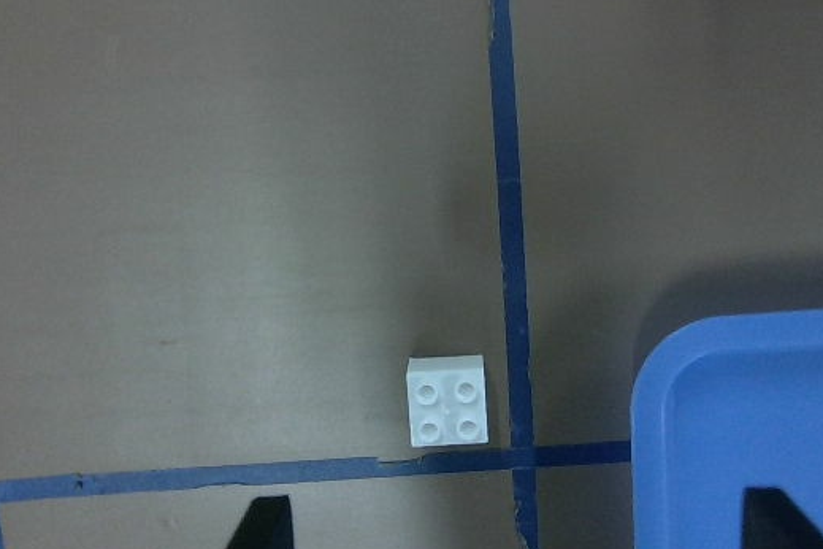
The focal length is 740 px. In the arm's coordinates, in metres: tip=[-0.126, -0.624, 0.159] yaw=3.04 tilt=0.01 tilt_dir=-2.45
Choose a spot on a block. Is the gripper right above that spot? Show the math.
Block: pixel (444, 384)
Spot straight below the gripper: (483, 339)
Offset right in the picture ≈ -0.017 m
Offset up in the picture ≈ -0.014 m
Picture right, in the arm's axes = (cos(yaw), sin(yaw)) = (cos(3.04), sin(3.04)) = (-0.995, 0.101)
Picture up, in the arm's axes = (-sin(yaw), cos(yaw)) = (-0.101, -0.995)
Move = offset right * picture right + offset up * picture up = -0.017 * (-0.995, 0.101) + (-0.014) * (-0.101, -0.995) = (0.018, 0.012) m
New position = tip + move = (-0.126, -0.624) + (0.018, 0.012) = (-0.108, -0.612) m
Length of the move = sqrt(0.018^2 + 0.012^2) = 0.022 m
Lined up (within 0.02 m)? 0.022 >= 0.02, so no
